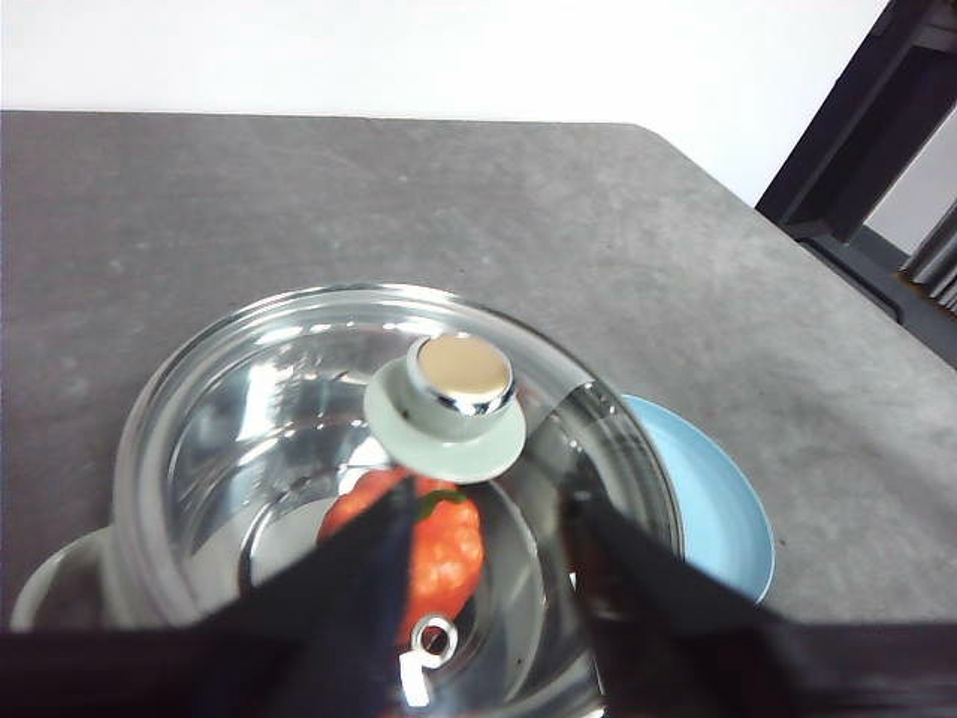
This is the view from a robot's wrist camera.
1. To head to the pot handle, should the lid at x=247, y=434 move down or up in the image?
down
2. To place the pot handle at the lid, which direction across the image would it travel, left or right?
right
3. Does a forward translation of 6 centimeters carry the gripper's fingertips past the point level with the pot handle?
No.
